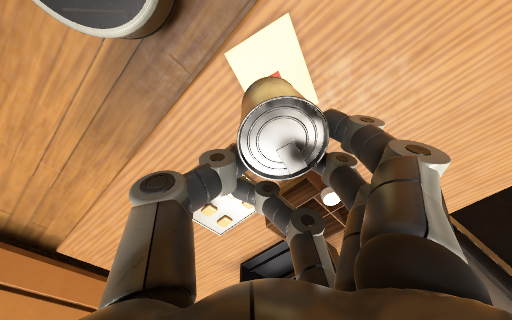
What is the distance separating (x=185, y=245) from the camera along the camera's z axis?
77mm

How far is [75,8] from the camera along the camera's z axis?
0.705 m

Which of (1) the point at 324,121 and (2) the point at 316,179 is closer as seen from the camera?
(1) the point at 324,121

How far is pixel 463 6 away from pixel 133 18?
0.982 meters

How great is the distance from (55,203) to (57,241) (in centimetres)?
60.6

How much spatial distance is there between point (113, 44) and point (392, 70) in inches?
51.08

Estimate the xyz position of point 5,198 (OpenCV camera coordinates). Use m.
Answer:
(-2.121, 0.326, 1.545)

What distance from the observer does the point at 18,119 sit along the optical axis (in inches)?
46.88

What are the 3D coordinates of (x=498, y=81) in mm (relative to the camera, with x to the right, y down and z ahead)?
(474, -154, 357)

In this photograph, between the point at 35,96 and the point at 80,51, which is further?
the point at 35,96

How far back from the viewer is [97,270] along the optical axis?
218.2 centimetres

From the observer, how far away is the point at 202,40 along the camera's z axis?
3.247 ft

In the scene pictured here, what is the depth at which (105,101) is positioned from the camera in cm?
114.6

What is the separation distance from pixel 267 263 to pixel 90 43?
1407 mm

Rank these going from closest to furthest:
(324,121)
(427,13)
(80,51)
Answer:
(324,121) < (427,13) < (80,51)

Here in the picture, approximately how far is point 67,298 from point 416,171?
2622mm

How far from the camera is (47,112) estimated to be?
1.172m

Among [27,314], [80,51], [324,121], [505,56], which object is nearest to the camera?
[324,121]

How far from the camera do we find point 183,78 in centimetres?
108.8

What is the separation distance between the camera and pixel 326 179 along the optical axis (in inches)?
5.51

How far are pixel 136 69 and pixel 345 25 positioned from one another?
1.167 metres

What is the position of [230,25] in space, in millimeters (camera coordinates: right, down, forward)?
(-134, -706, 958)

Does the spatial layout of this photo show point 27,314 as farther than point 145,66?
Yes
